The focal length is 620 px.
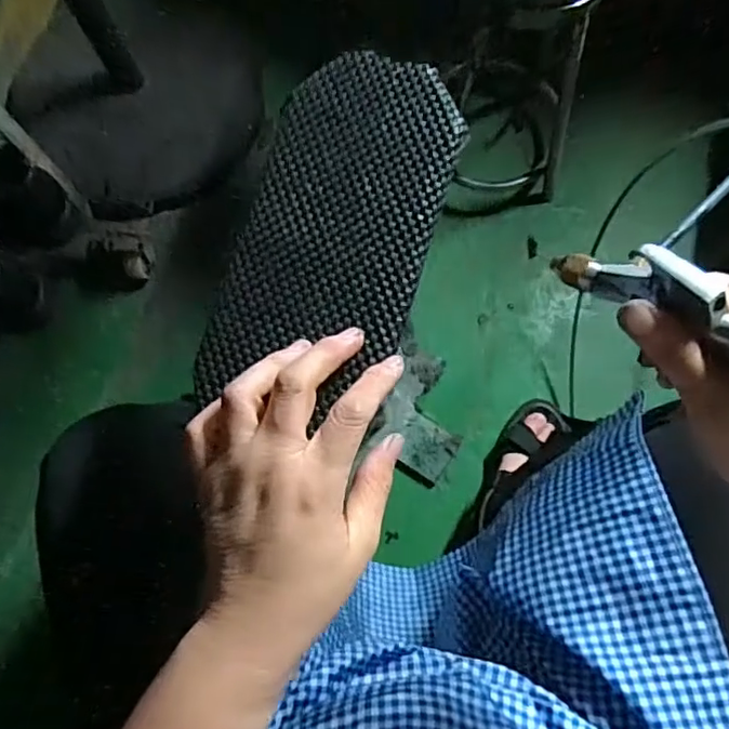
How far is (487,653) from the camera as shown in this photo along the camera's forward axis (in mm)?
549

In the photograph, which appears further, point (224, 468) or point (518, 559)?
point (518, 559)

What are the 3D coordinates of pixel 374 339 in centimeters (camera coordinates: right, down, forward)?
(0.5, -1.3, 32.5)

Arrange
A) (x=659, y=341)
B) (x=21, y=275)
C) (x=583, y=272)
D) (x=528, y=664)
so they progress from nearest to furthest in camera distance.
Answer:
(x=659, y=341) < (x=583, y=272) < (x=528, y=664) < (x=21, y=275)

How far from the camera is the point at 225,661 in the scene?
0.910 ft

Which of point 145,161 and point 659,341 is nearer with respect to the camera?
point 659,341

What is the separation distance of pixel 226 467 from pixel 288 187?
158 millimetres

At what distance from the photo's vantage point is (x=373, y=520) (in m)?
0.308

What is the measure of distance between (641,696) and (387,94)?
42.7cm

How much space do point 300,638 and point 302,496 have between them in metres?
0.065

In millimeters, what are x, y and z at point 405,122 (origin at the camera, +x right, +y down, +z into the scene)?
(23, -137, 350)

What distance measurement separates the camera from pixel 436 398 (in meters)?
1.004

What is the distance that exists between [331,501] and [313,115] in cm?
21.8

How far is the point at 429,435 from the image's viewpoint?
3.208 feet

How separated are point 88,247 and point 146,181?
8.01 inches

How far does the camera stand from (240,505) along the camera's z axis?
0.936ft

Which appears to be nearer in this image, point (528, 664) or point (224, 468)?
point (224, 468)

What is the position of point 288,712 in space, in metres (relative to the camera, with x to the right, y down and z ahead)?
(-0.054, 0.247, 0.438)

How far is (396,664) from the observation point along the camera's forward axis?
46.4 centimetres

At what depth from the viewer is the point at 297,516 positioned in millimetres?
277

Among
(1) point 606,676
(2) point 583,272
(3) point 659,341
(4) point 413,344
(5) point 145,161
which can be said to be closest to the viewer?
(3) point 659,341

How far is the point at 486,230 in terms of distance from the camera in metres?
1.085

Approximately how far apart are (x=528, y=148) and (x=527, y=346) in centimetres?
36.0
